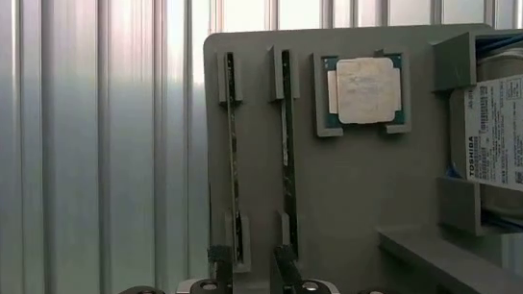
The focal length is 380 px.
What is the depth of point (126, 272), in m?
0.27
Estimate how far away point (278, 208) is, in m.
0.26
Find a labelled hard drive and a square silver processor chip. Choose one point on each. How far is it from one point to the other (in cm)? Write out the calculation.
Labelled hard drive: at (501, 136), depth ≈ 21.1 cm
Square silver processor chip: at (364, 90), depth ≈ 25.0 cm
Difference in the image plane ≈ 7.1 cm
Depth difference = 25.0 − 21.1 = 3.9 cm
Distance = √(difference in the image plane² + depth difference²) = √(7.1² + 3.9²) = 8.1 cm
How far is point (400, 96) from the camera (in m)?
0.25
